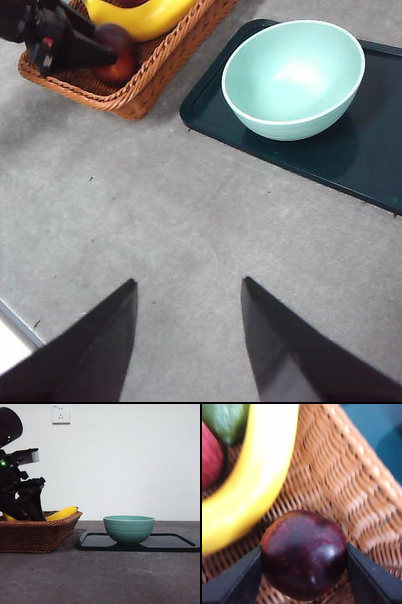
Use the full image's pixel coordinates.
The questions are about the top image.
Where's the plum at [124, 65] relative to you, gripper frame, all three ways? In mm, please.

left by 71; up by 59; forward by 348

